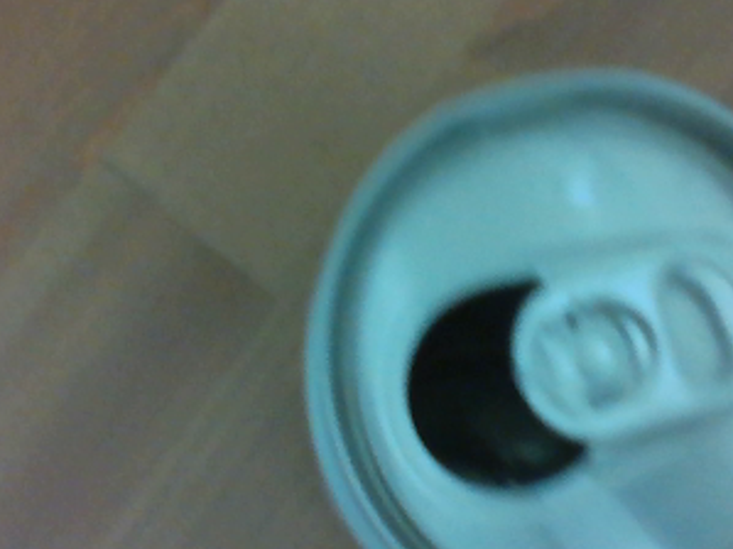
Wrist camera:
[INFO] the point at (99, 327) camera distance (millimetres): 333
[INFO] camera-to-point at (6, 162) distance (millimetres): 341
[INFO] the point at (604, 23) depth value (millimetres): 343
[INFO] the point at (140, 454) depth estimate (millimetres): 327
